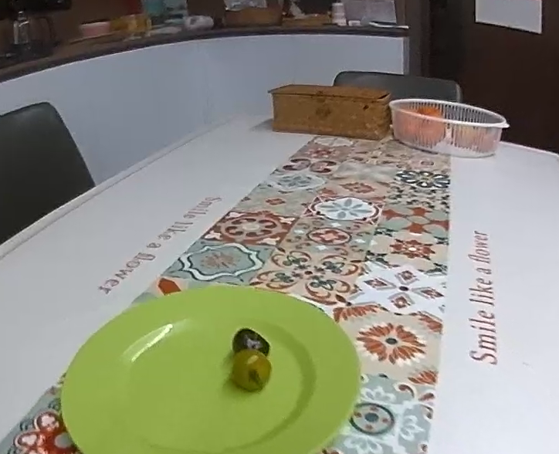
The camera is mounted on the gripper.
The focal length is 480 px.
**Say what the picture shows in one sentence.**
The picture shows a green plate with two small round items on a white table decorated with a patterned strip, with a brown box and a white basket further back.

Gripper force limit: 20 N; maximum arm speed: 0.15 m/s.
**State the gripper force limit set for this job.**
The gripper force limit is 20 N.

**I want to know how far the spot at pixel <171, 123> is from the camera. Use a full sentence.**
Measured from the camera, the spot at pixel <171, 123> is 1.877 meters away.

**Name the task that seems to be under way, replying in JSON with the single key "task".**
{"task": "handling small fruit-like items on a plate"}

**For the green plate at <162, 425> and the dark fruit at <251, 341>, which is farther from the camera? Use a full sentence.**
Between the dark fruit at <251, 341> and the green plate at <162, 425>, the one that lies farther from the camera is the dark fruit.

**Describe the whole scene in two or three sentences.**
A white table has a strip of colourful patterned tiles down its middle, with the words "Smile like a flower" on both sides. A green plate holding one dark and one yellow-green round item is in the foreground, while a brown box and a white basket with reddish-orange items sit at the far end. Dark chairs and a cluttered counter are in the background.

